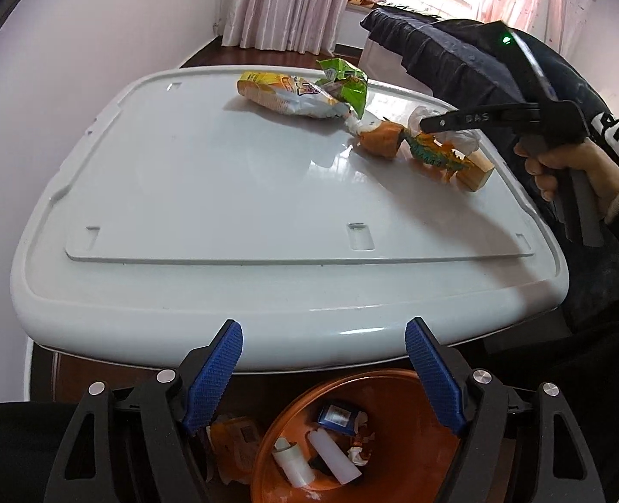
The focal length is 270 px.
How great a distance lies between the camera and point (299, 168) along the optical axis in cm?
24.5

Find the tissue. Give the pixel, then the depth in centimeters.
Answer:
[461, 138], 24.8 centimeters

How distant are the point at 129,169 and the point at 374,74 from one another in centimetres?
124.3

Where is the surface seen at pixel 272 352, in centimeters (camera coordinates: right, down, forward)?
(-2.2, 5.9, 14.7)

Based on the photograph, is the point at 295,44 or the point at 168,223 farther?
the point at 295,44

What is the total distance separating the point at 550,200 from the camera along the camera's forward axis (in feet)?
0.554

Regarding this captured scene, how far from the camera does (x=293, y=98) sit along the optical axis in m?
0.272

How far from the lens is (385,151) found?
26.9cm

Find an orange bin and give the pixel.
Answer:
(409, 408)

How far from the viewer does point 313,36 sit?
4.682 feet

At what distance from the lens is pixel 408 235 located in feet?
0.718

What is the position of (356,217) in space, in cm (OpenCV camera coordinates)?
(4.0, -2.8, 22.0)

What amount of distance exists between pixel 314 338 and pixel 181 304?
0.087 metres

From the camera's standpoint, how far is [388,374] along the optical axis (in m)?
0.233

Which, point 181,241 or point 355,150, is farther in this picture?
point 355,150

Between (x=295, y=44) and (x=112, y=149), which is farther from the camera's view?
(x=295, y=44)

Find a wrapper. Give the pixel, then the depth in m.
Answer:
[233,442], 0.340 m

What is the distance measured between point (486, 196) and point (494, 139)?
213 mm

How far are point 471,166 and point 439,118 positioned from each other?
0.279 ft

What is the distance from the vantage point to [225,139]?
0.254 metres
